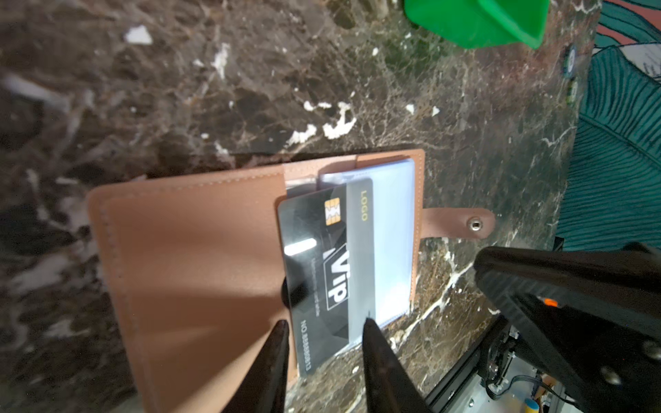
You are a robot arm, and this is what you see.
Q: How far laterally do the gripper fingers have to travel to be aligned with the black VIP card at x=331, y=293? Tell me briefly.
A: Around 0.5 centimetres to the right.
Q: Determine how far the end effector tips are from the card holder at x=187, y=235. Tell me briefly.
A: roughly 6.2 centimetres
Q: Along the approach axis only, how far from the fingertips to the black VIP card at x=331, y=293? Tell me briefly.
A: The black VIP card at x=331, y=293: 2.2 centimetres.
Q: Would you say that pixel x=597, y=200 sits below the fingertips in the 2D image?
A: No.
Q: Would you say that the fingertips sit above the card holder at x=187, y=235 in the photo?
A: No.
